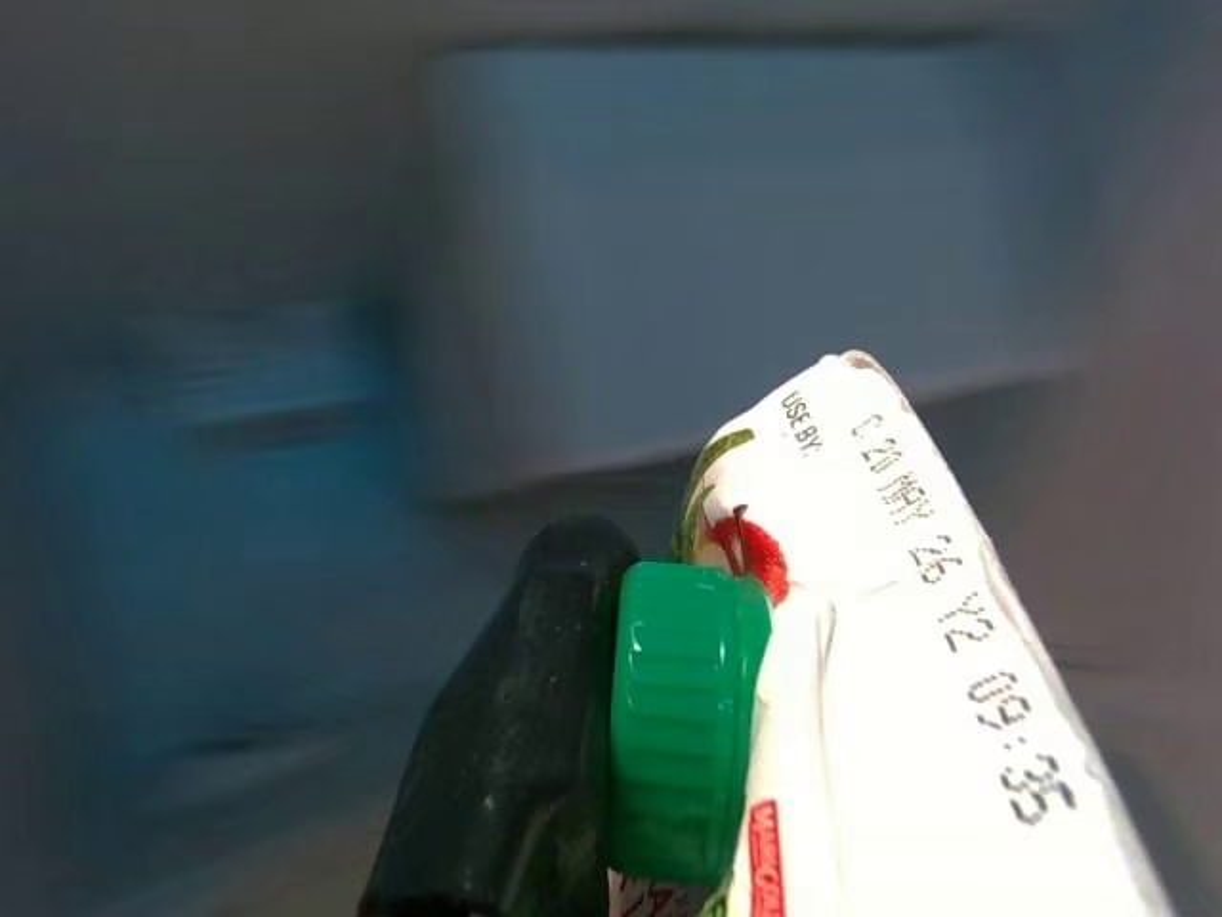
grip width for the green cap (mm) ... 12
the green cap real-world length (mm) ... 27
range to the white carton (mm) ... 64
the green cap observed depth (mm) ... 64
